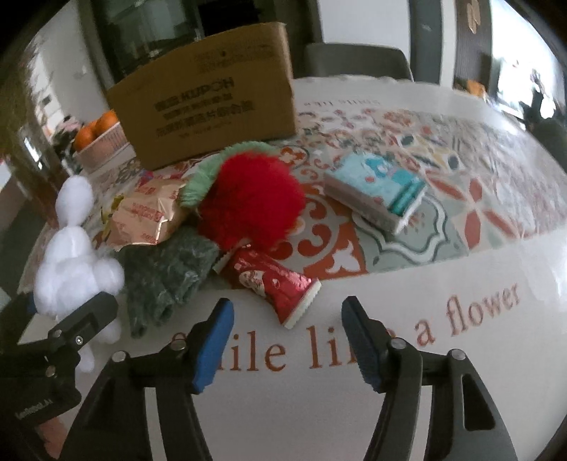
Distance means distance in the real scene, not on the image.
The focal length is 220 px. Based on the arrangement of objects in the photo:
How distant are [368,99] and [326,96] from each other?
3.27 inches

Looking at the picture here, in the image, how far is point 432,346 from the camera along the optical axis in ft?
0.33

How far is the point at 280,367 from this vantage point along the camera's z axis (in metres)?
0.11

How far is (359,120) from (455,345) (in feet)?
1.00

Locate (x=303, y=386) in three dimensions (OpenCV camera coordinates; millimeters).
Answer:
(10, 79, 103)

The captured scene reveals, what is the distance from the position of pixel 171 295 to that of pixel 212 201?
0.203 feet

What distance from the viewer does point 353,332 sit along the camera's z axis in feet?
0.31

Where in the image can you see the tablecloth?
(508, 343)

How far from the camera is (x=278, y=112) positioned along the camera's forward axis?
8.74 inches

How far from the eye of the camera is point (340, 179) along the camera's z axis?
15.4 cm

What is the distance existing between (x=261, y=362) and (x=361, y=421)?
69mm

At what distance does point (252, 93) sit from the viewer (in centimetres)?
20.0

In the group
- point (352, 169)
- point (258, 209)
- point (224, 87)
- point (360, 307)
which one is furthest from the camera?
point (224, 87)

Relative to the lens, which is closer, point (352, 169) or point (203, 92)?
point (352, 169)

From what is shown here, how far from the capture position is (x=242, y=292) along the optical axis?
14.3cm

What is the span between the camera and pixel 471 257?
5.03 inches

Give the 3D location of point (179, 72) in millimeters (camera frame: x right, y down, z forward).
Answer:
(-118, -190, 164)

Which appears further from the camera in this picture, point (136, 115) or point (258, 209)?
point (136, 115)

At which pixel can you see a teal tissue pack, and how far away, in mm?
[379, 192], 141 mm
